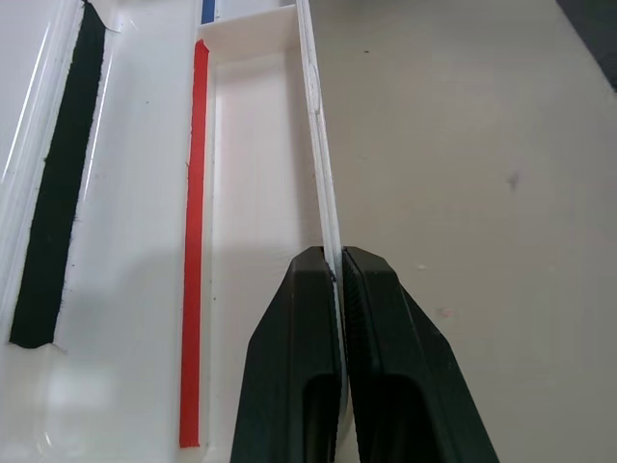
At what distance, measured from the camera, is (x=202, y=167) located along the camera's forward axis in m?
0.136

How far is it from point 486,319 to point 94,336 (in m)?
0.114

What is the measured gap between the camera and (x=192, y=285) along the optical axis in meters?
0.116

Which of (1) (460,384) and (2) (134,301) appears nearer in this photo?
(1) (460,384)

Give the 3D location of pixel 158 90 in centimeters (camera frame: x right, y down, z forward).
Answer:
(-5.7, -5.5, 14.5)

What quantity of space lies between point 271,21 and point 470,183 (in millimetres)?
103

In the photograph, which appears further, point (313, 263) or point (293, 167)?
point (293, 167)

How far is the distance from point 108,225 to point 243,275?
4.6cm

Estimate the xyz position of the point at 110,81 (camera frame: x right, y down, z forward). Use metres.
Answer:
(-0.074, -0.057, 0.141)

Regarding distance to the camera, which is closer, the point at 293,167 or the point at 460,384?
the point at 460,384

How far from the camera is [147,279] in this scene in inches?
4.50

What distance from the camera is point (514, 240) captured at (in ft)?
0.405

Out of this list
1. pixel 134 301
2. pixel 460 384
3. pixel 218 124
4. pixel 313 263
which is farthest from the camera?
pixel 218 124

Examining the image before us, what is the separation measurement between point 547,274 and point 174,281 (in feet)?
0.375

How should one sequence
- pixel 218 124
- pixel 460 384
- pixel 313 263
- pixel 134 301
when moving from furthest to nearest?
pixel 218 124
pixel 134 301
pixel 313 263
pixel 460 384

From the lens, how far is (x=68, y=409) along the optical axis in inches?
4.01

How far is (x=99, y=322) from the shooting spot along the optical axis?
10.8 cm

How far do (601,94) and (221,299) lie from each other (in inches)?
6.20

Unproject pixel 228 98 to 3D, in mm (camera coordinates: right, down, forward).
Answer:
(-31, -54, 152)

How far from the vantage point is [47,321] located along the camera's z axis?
4.18 inches

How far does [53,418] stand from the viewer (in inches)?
3.98

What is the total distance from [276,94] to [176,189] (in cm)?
5.7

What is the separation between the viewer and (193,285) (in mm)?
116
